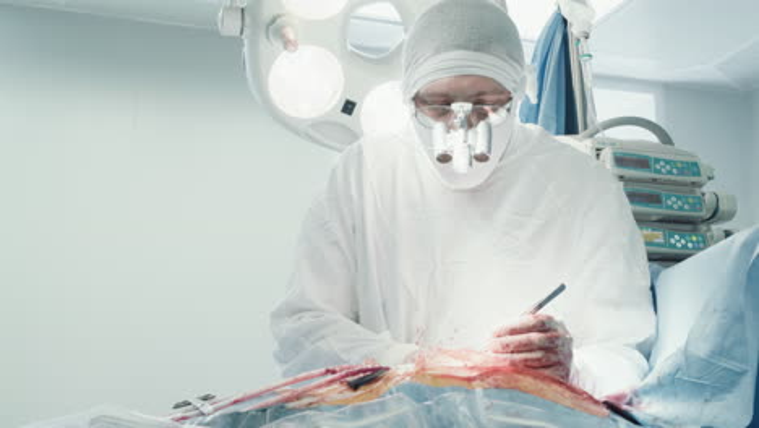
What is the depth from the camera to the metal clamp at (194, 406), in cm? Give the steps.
Opposite edges: (172, 410), (216, 398)
Real size across the line of sight: about 5.5 cm
Size in pixels = sqrt((216 - 172)^2 + (410 - 398)^2) = 46 px
Focal length: about 710 px
Distance from the camera = focal length * real size / size in pixels = 710 * 5.5 / 46 = 84.9 cm
